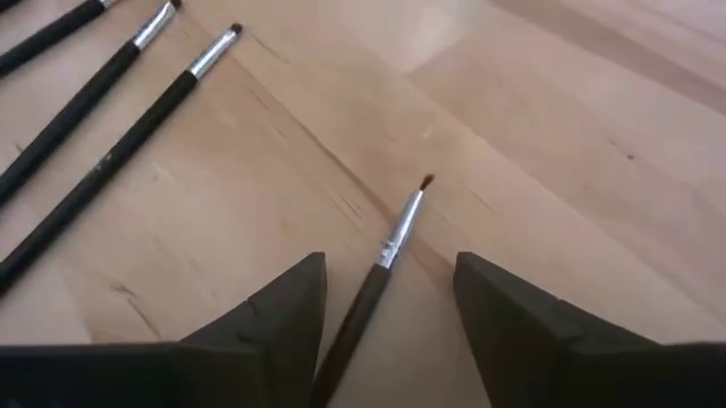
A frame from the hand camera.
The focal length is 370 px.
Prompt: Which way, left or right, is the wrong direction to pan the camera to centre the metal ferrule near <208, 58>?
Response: Right.

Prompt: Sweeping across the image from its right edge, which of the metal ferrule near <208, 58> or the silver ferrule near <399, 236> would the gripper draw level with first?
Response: The silver ferrule.

